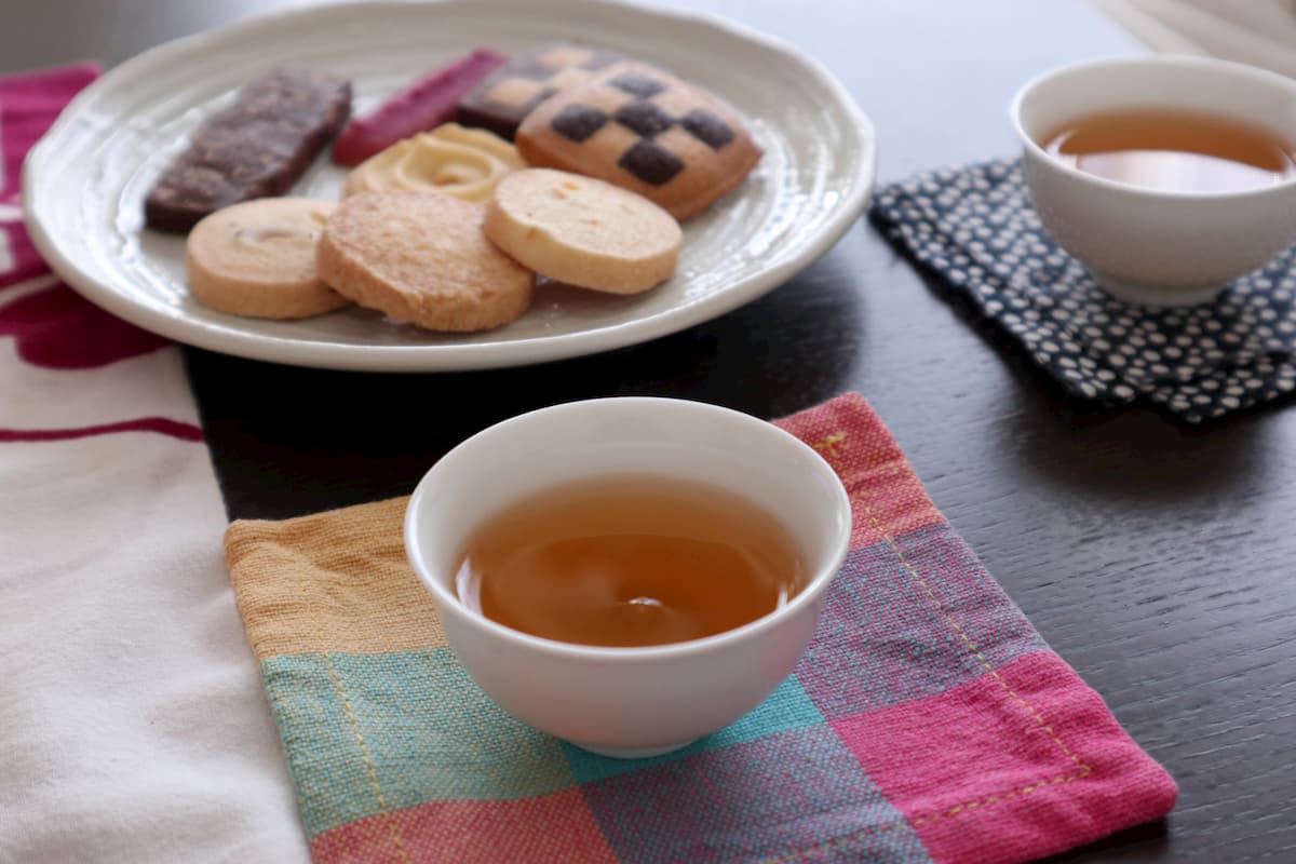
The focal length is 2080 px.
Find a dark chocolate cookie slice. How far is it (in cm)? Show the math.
Pixel: (251, 147)
Opposite edges: (147, 221), (349, 82)
Size in the image = √((349 − 147)² + (221 − 82)²) = 245 px
Real size ≈ 6.0 cm
Depth = focal length × real size ÷ size in the image = 2080 × 6.0 ÷ 245 = 50.9 cm
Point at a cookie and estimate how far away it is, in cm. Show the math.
Pixel: (642, 136)
Opposite edges: (527, 116), (758, 160)
Size in the image = √((758 − 527)² + (160 − 116)²) = 235 px
Real size ≈ 5.7 cm
Depth = focal length × real size ÷ size in the image = 2080 × 5.7 ÷ 235 = 50.5 cm
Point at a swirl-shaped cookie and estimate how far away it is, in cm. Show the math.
Pixel: (440, 164)
Opposite edges: (346, 175), (520, 157)
Size in the image = √((520 − 346)² + (175 − 157)²) = 175 px
Real size ≈ 4.3 cm
Depth = focal length × real size ÷ size in the image = 2080 × 4.3 ÷ 175 = 51.1 cm
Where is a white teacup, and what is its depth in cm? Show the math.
Pixel: (649, 674)
Opposite edges: (420, 577), (844, 557)
Size in the image = √((844 − 420)² + (577 − 557)²) = 424 px
Real size ≈ 7.3 cm
Depth = focal length × real size ÷ size in the image = 2080 × 7.3 ÷ 424 = 35.8 cm
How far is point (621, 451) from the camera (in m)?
0.380
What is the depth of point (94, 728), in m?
0.378
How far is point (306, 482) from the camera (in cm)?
43.2
